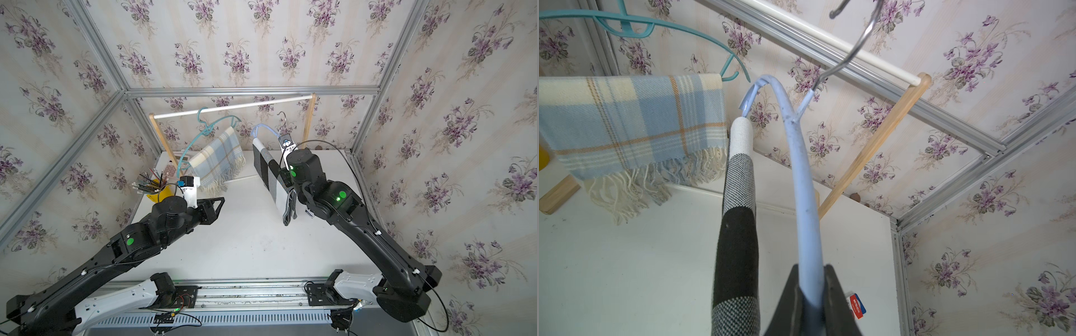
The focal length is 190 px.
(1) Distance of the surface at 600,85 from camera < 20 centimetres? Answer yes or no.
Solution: no
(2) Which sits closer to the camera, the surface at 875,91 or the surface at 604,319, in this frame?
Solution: the surface at 604,319
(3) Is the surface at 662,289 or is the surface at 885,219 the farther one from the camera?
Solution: the surface at 885,219
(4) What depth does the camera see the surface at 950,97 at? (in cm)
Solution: 49 centimetres
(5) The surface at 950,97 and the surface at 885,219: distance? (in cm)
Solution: 44 centimetres
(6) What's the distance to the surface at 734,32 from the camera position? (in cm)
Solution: 52 centimetres
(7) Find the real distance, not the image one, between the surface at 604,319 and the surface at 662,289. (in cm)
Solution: 8 centimetres
